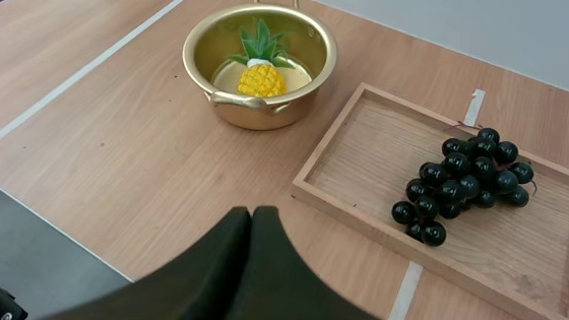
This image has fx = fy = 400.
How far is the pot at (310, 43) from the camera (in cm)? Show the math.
Real span ≈ 15.9 cm
Opposite edges: (227, 8), (303, 115)
Span in the image = √((303 - 227)² + (115 - 8)²) = 131 px
Distance from the camera = focal length · real span / span in the image = 400 · 15.9 / 131 = 48.5 cm
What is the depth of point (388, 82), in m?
0.497
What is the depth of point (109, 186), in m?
0.392
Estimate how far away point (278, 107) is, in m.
0.389
